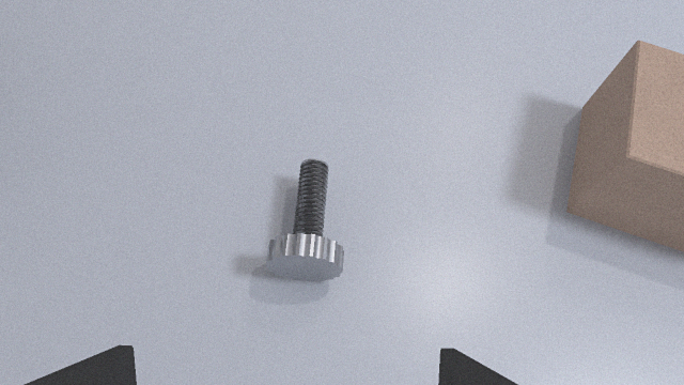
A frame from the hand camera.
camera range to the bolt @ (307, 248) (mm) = 197
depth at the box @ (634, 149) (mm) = 205
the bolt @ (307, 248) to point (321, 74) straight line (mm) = 105
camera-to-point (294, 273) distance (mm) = 212
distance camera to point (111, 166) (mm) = 234
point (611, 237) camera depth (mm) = 244
